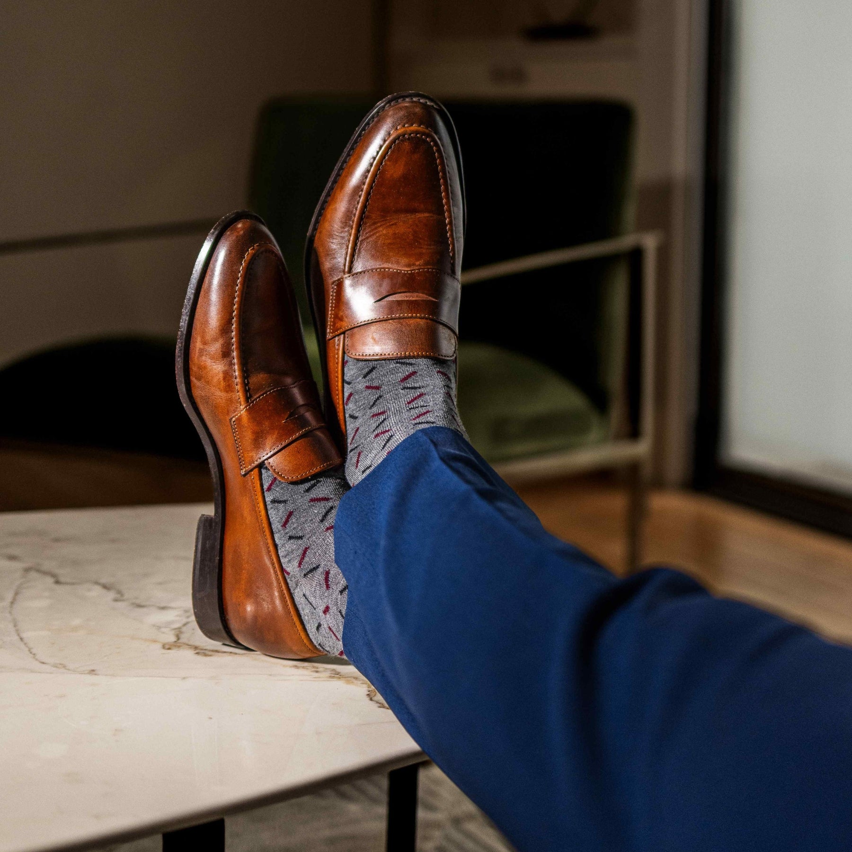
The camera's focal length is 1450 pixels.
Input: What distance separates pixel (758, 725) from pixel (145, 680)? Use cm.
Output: 35.9 cm
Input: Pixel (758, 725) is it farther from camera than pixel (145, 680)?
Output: no
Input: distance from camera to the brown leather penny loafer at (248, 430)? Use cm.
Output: 88.4 cm
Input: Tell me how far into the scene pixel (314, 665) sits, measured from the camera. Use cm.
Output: 85.4 cm
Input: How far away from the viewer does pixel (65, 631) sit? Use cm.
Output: 85.9 cm
